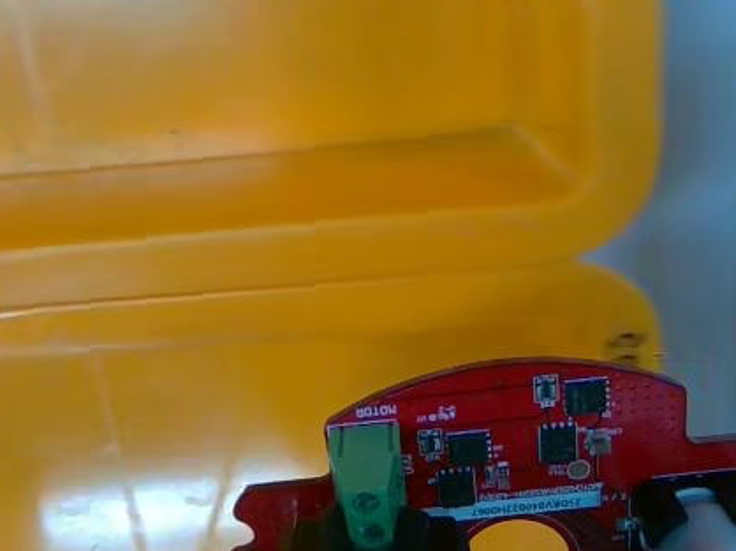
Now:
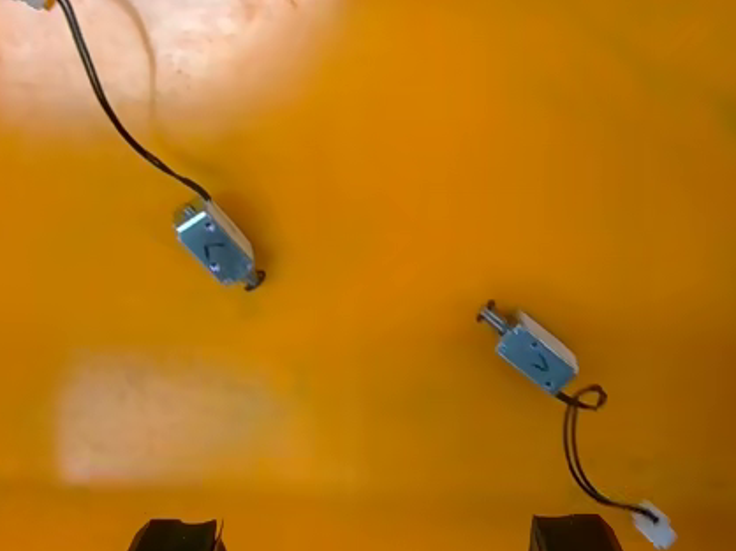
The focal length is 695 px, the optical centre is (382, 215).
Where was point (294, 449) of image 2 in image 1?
out of view
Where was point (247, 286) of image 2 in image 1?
out of view
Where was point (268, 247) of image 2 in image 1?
out of view
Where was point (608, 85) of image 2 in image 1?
out of view
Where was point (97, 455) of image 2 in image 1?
out of view
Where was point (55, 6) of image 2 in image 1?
out of view
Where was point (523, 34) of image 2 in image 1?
out of view
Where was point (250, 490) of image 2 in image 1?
out of view
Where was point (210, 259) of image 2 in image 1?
out of view
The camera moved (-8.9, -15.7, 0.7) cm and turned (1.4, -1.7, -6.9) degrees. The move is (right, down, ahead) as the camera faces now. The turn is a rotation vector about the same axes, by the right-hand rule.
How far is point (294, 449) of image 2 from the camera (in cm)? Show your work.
In image 1: out of view, so can't triangulate
Depth by eye ≈ 20.3 cm
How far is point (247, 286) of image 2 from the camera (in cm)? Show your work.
In image 1: out of view, so can't triangulate
Depth by eye ≈ 18.3 cm
